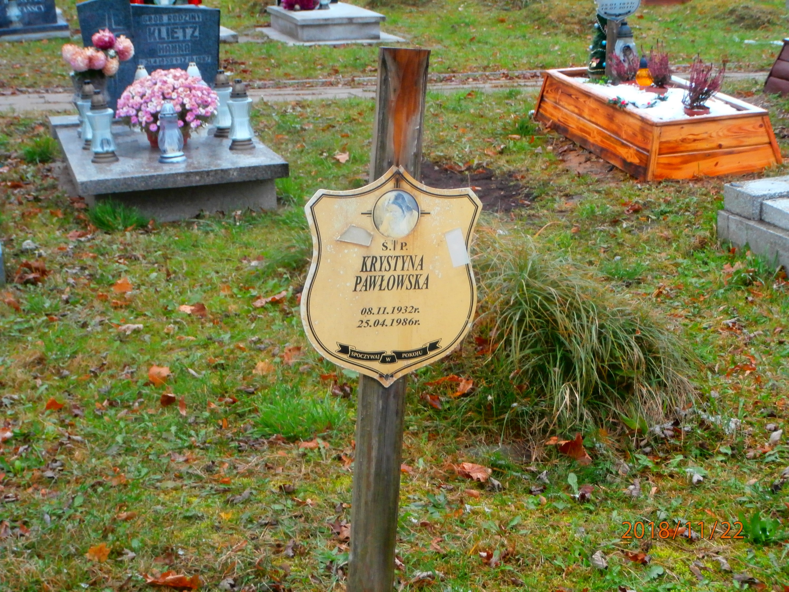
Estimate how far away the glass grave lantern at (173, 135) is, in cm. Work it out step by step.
Opposite edges: (167, 100), (170, 163)
Physical span ≈ 27.7 cm
Span in the image = √((170 - 167)² + (163 - 100)²) = 63 px
Focal length ≈ 1550 px
Distance from the camera = focal length × physical span / span in the image = 1550 × 27.7 / 63 = 681.5 cm
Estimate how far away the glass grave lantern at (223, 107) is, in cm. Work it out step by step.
Opposite edges: (223, 69), (223, 138)
Physical span ≈ 32.5 cm
Span in the image = 138 - 69 = 69 px
Distance from the camera = focal length × physical span / span in the image = 1550 × 32.5 / 69 = 730.1 cm
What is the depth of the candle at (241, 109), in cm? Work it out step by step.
Opposite edges: (238, 78), (242, 150)
Physical span ≈ 32.5 cm
Span in the image = √((242 - 238)² + (150 - 78)²) = 72 px
Distance from the camera = focal length × physical span / span in the image = 1550 × 32.5 / 72 = 699.7 cm
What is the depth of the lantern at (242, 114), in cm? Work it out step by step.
Opposite edges: (238, 78), (242, 150)
Physical span ≈ 32.5 cm
Span in the image = √((242 - 238)² + (150 - 78)²) = 72 px
Distance from the camera = focal length × physical span / span in the image = 1550 × 32.5 / 72 = 699.7 cm
